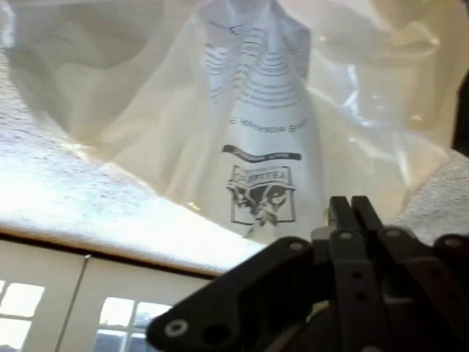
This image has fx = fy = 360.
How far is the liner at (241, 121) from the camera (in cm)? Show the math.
Actual size ≈ 21.3 cm
Edges: (39, 121), (455, 121)
Size in pixels = 455 - 39 = 416 px
Distance from the camera = focal length * actual size / size in pixels = 360 * 21.3 / 416 = 18.4 cm
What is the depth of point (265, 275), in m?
0.104
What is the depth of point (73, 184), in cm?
149.1
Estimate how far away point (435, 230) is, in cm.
184.0
